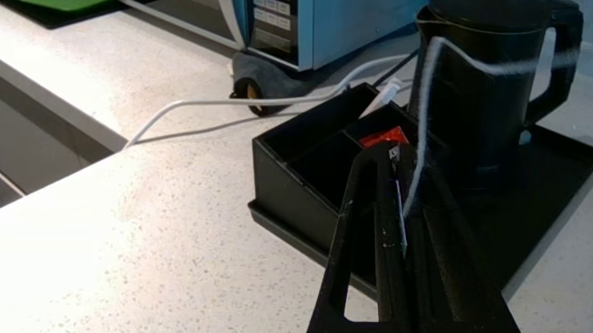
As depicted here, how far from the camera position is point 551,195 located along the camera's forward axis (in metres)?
0.535

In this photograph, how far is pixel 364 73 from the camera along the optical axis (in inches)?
28.99

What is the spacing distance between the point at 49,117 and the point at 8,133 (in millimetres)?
280

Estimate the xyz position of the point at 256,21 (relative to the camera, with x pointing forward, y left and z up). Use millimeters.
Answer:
(718, 51, 194)

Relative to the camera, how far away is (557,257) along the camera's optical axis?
1.555 ft

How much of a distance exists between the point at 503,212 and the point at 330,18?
34.9cm

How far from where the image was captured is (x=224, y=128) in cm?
65.3

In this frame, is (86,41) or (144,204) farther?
(86,41)

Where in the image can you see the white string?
(424,93)

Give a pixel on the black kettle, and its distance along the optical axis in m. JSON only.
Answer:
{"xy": [488, 82], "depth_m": 0.478}

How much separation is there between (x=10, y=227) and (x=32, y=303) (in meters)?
0.106

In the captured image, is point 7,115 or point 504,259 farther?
point 7,115

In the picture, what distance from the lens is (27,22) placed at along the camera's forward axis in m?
0.925

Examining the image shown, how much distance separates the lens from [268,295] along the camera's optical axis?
0.444 m

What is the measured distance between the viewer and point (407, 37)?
0.863 metres

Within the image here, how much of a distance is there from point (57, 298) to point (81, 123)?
329mm

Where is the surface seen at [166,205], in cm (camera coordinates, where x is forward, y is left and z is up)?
(54.0, 13.0, -4.1)

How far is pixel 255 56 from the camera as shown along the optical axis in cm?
75.0

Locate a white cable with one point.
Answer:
[209,103]

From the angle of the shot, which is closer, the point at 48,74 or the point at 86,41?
the point at 48,74
